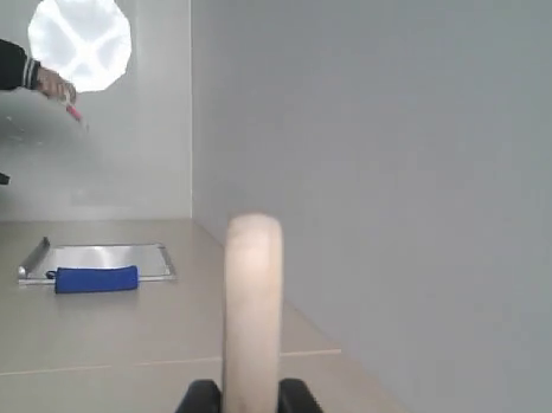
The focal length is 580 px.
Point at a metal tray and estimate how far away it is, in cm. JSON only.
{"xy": [47, 257], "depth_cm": 137.6}
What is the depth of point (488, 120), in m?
0.485
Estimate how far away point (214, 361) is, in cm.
74.4
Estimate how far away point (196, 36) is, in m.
1.956
